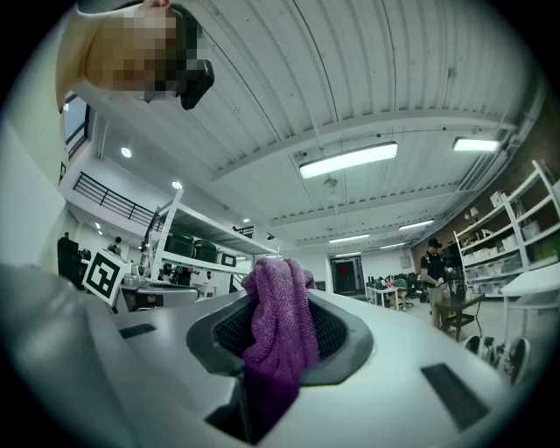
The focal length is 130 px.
point column 284, row 188/point column 238, row 120 farther from lens: point column 284, row 188
deeper of point column 252, row 182 and point column 290, row 202: point column 290, row 202
distance from point column 284, row 188 to point column 238, row 120: 1.42 m
sensor-to-point column 314, row 262 distance: 5.60 m
point column 331, row 193 depth: 2.12 m
camera-to-point column 223, row 255 distance: 1.52 m
direct distance point column 223, row 255–point column 290, row 202: 1.86 m
